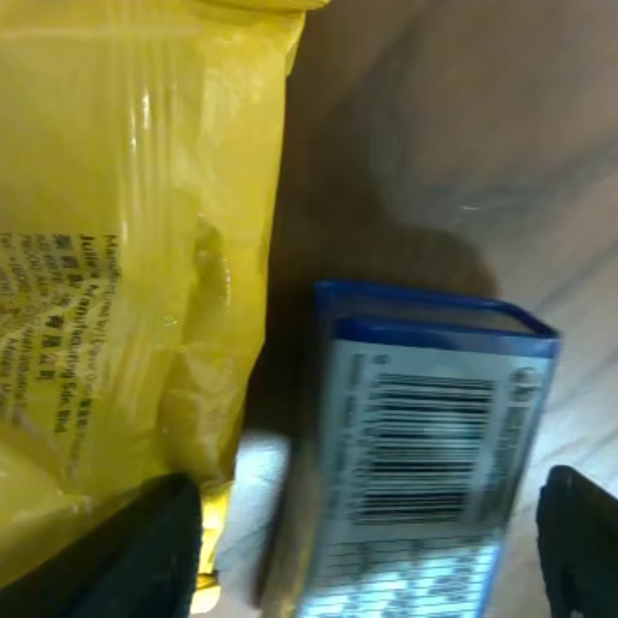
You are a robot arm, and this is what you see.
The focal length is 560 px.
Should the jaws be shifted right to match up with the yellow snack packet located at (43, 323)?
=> no
